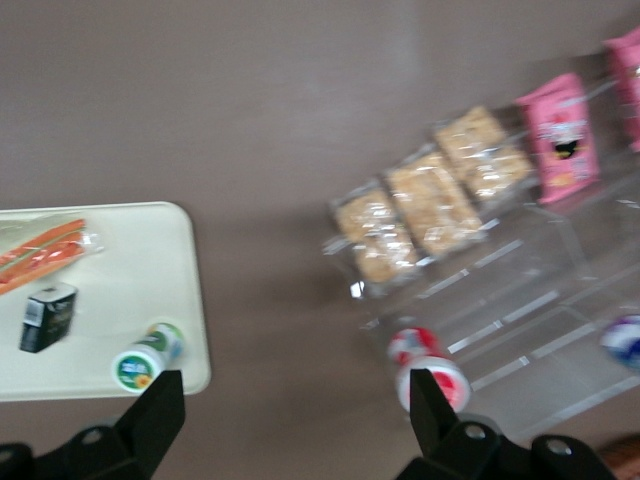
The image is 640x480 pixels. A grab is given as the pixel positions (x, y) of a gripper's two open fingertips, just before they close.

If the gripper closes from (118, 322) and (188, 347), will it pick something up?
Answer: No

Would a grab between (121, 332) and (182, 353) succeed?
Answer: Yes

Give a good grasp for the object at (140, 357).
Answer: [[122, 339], [162, 372]]

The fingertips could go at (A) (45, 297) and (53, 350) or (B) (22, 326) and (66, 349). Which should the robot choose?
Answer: B

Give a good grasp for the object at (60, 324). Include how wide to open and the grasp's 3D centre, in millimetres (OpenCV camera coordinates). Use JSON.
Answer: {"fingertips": [[20, 312], [80, 324]], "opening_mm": 76, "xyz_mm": [-350, 100, 487]}

